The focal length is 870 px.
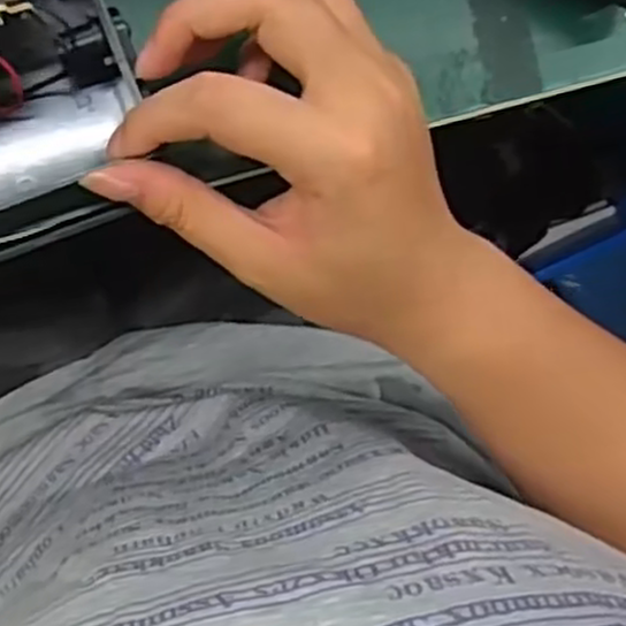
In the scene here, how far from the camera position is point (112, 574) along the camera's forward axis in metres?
0.28

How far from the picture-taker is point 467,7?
314 millimetres

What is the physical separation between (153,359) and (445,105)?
0.653ft

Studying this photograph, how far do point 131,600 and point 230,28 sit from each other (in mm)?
172

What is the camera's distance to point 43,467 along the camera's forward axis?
1.309ft

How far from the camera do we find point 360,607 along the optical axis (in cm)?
25.4

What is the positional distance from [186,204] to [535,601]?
5.75 inches

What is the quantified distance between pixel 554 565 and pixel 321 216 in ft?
0.40

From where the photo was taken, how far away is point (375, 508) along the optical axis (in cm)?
29.8

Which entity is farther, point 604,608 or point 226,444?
point 226,444

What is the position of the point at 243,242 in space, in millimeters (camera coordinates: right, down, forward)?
(-21, -21, 261)

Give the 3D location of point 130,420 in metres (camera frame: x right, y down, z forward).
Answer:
(-0.085, 0.049, 0.400)

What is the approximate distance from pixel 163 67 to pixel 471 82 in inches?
4.75

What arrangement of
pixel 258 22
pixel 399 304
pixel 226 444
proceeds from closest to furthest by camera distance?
pixel 258 22
pixel 399 304
pixel 226 444

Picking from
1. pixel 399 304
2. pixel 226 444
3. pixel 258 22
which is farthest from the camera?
pixel 226 444

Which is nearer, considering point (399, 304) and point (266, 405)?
point (399, 304)

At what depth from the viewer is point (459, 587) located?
0.26 meters

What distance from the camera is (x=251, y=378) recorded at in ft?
1.43

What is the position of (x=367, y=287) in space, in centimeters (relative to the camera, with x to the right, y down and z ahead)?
(1.5, -0.8, 26.7)

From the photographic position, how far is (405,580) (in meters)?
0.26

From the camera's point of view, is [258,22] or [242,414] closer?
[258,22]

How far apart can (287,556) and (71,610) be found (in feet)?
0.23

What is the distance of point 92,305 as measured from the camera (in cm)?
52.5
